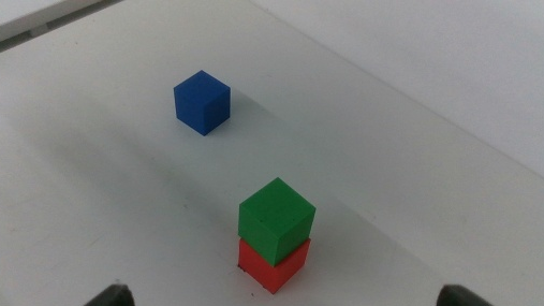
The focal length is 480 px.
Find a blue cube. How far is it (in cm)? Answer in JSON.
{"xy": [202, 92], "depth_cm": 59.6}
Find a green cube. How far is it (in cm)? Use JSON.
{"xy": [276, 213], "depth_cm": 42.8}
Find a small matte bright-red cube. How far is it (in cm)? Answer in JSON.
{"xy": [272, 275], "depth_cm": 47.4}
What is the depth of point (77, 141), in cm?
60.7
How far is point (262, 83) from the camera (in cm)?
69.4
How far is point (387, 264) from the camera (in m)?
0.529
